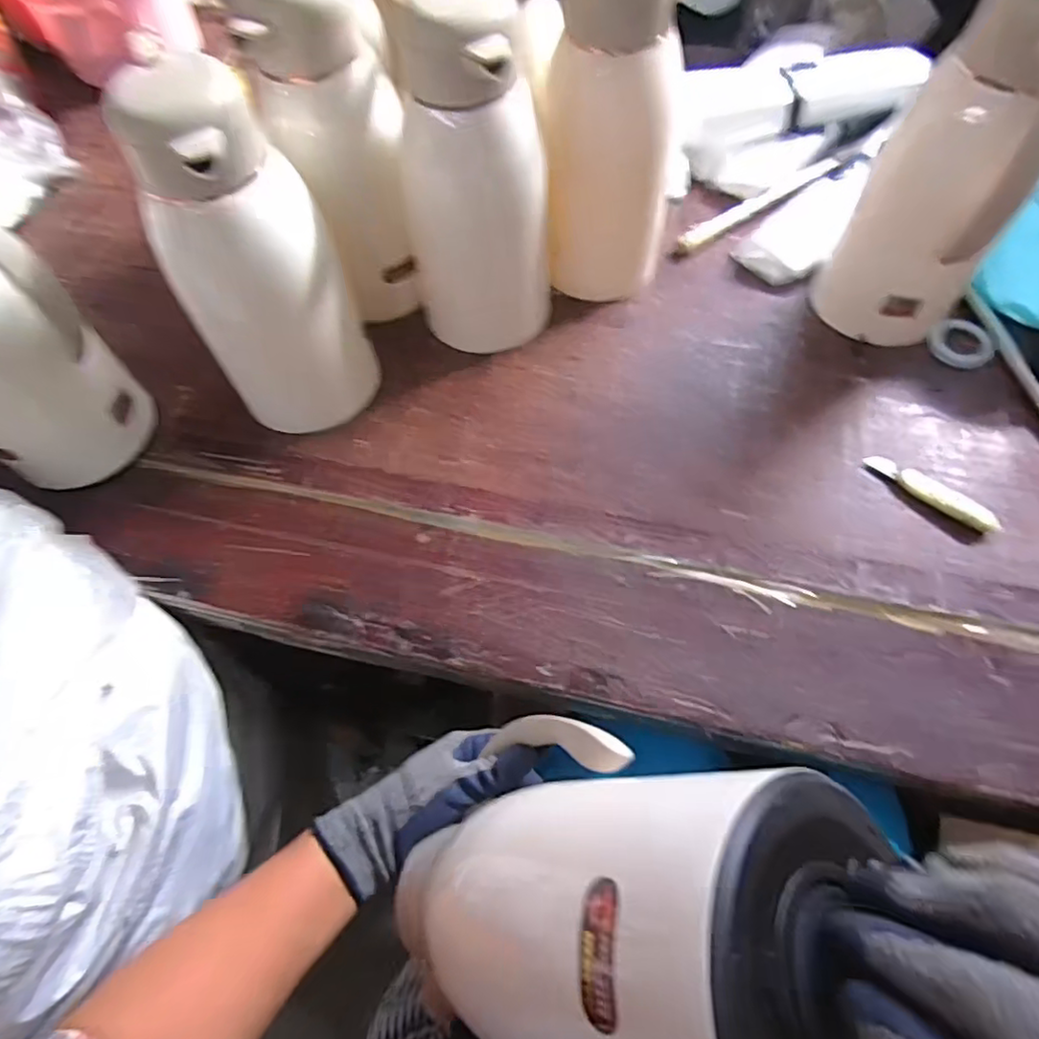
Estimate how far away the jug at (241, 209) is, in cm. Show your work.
Endpoints: (135, 35), (334, 428)
Actual span ≈ 35.4 cm
Span in the image = √((334 − 135)² + (428 − 35)²) = 441 px
Focal length ≈ 620 px
Depth = focal length × actual span / span in the image = 620 × 35.4 / 441 = 49.8 cm
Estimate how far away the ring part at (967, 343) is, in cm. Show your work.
Endpoints: (926, 344), (993, 344)
Actual span ≈ 6.8 cm
Span in the image = 993 − 926 = 67 px
Depth = focal length × actual span / span in the image = 620 × 6.8 / 67 = 62.9 cm
